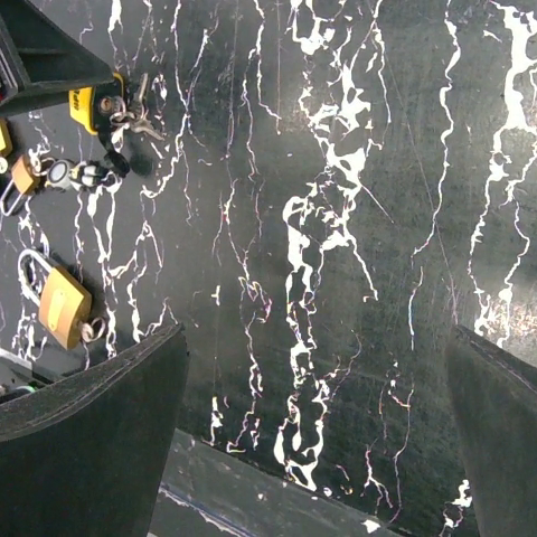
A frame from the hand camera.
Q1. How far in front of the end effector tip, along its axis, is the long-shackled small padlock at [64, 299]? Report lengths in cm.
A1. I'd say 19.3 cm.

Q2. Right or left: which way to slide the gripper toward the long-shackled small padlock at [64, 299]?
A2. It's left for the long-shackled small padlock at [64, 299].

